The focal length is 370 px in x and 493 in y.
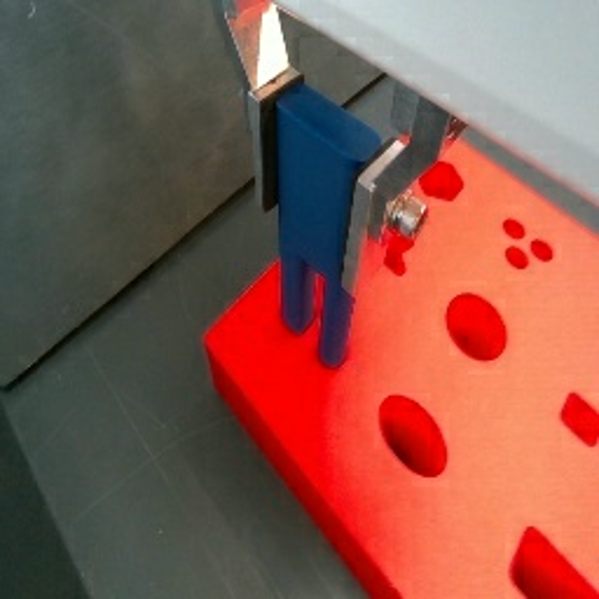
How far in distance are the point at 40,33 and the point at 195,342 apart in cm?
17.6

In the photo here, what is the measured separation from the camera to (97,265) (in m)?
0.261

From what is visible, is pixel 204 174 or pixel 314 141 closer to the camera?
pixel 314 141

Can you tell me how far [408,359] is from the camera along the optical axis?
0.667ft

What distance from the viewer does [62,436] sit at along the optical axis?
8.91 inches

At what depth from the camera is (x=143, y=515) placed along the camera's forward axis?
0.685 feet

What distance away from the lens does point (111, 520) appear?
0.679ft

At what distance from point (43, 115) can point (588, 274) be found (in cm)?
36.1

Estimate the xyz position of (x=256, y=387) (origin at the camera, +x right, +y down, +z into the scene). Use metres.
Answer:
(-0.019, 0.034, 0.193)

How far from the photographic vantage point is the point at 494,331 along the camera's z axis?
0.223 meters

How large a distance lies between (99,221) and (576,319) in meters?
0.316

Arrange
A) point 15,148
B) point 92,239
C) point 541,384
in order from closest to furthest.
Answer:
point 541,384 → point 15,148 → point 92,239

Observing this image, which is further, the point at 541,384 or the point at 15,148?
the point at 15,148

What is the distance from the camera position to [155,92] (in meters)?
0.273

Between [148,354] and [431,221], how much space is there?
8.13 inches

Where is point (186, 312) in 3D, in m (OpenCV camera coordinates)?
(-0.078, 0.006, 0.269)

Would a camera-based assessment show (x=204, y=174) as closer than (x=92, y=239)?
No

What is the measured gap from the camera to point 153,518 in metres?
0.208

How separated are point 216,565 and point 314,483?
73 mm

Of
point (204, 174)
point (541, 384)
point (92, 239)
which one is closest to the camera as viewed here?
point (541, 384)

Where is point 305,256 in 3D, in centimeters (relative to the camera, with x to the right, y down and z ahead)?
(0.5, -1.4, 15.5)

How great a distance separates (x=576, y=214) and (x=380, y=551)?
31.3 cm

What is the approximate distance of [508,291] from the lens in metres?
0.226
